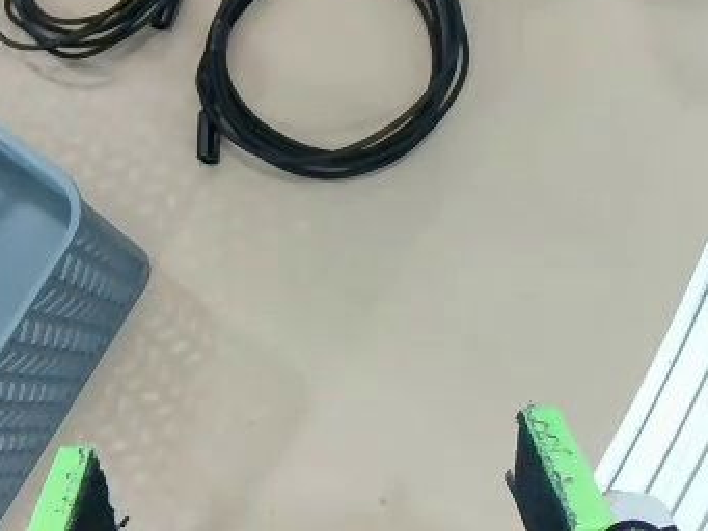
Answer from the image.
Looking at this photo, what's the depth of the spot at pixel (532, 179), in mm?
434 mm
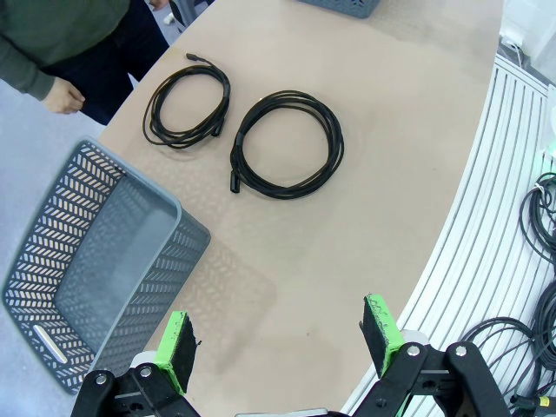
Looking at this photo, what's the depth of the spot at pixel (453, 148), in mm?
435 mm
